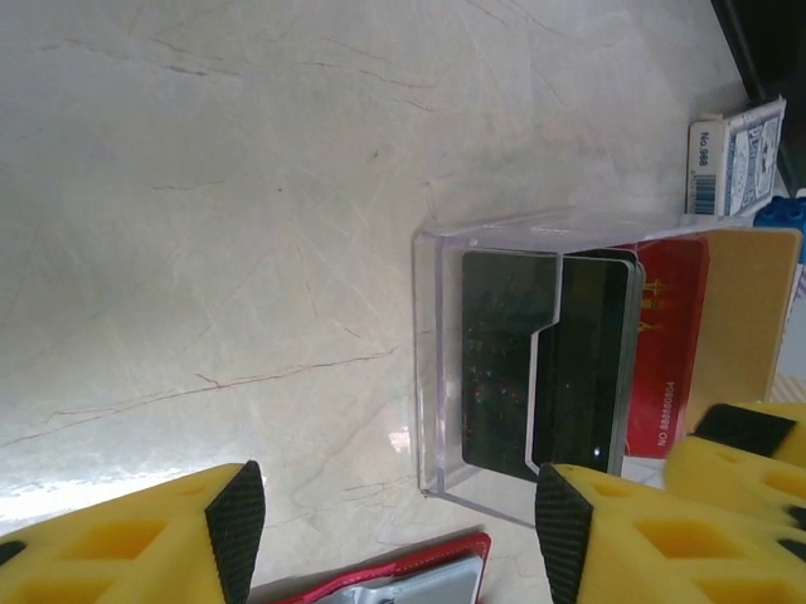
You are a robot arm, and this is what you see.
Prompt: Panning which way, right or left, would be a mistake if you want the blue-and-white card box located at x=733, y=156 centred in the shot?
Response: Left

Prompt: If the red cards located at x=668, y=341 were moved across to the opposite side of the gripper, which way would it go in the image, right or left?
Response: Left

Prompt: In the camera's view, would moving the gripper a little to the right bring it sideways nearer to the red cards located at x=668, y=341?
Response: Yes

